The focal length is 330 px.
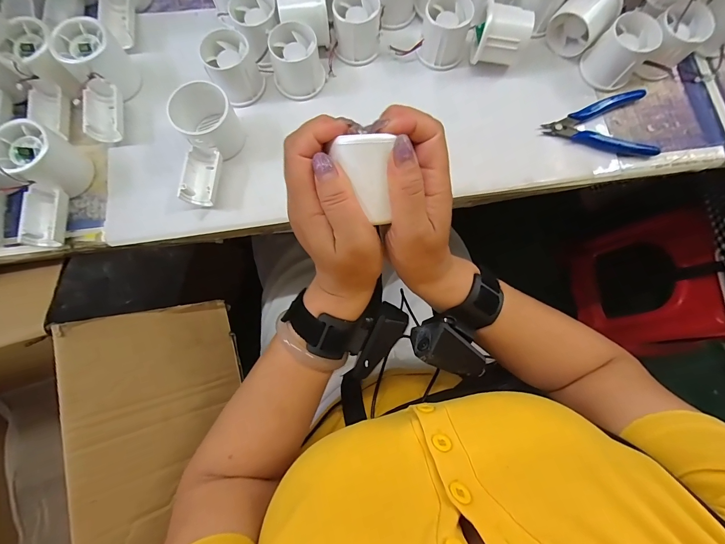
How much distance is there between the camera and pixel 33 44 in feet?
1.13

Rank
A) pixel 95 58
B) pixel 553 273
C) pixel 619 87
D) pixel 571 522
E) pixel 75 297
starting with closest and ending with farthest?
pixel 571 522
pixel 95 58
pixel 619 87
pixel 75 297
pixel 553 273

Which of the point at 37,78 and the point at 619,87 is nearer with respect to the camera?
the point at 37,78

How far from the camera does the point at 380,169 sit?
0.21 m

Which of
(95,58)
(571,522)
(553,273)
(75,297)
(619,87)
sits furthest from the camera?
(553,273)

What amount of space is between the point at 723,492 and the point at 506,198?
0.28 metres

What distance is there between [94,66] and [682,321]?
1.11m

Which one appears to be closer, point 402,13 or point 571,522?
point 571,522

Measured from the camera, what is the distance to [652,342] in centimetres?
81.4

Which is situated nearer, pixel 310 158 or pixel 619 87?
pixel 310 158

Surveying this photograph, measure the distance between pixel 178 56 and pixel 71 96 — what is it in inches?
5.01

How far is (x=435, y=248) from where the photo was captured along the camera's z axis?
8.96 inches

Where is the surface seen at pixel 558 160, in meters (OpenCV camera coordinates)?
(0.219, -0.125, 0.368)

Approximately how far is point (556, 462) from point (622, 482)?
0.101 ft

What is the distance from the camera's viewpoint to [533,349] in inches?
11.27

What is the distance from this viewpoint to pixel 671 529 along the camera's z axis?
154 mm

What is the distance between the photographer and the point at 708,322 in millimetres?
686

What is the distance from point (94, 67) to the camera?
1.116 feet

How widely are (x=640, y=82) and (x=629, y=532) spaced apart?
46.3 centimetres

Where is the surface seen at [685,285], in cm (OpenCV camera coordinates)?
(69.1, 2.9, 70.2)

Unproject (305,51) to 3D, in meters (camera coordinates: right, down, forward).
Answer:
(-0.061, -0.237, 0.353)

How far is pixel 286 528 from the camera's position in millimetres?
185

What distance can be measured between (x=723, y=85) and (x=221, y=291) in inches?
36.12
